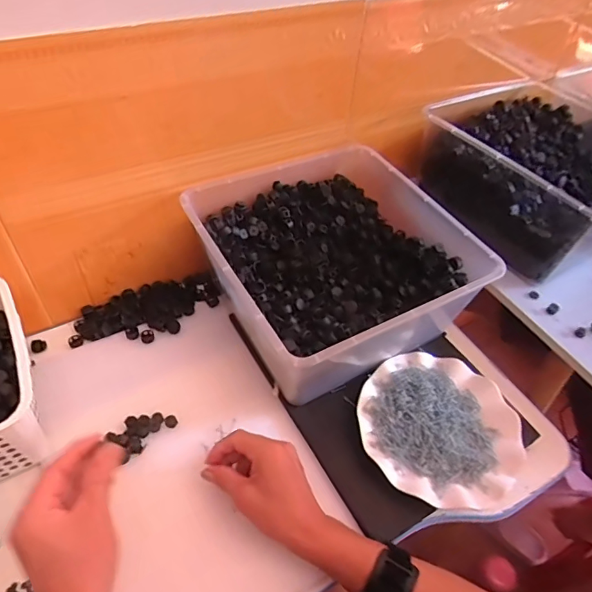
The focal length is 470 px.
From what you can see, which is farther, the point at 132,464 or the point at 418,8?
the point at 418,8

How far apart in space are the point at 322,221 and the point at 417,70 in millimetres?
254

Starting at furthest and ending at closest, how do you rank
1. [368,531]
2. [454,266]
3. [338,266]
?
[338,266]
[454,266]
[368,531]

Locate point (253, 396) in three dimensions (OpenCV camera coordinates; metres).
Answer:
(-0.052, 0.122, 0.570)

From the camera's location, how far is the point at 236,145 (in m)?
0.598

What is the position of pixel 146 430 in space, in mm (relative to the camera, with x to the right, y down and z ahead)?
(-171, 153, 535)

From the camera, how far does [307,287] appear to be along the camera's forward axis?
0.623m

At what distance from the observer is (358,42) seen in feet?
1.928

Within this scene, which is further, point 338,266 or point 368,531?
point 338,266

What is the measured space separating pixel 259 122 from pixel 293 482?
0.429m

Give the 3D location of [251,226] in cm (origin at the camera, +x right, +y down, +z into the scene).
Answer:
(-6.0, -9.6, 64.1)

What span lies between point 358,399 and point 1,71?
0.486 metres

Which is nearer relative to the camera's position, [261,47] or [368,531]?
[368,531]

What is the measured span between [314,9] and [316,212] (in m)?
0.251

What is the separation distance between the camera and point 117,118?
0.499m

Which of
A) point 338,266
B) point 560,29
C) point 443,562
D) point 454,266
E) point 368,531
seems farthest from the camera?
point 443,562

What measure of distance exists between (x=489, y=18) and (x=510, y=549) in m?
1.082

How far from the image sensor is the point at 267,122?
23.83 inches

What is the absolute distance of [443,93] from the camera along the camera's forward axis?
2.346 ft

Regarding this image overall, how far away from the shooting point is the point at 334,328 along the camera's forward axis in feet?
1.791

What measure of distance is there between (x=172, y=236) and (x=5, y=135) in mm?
235

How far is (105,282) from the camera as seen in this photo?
64.0 cm

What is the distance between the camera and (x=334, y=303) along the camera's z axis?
2.005 ft
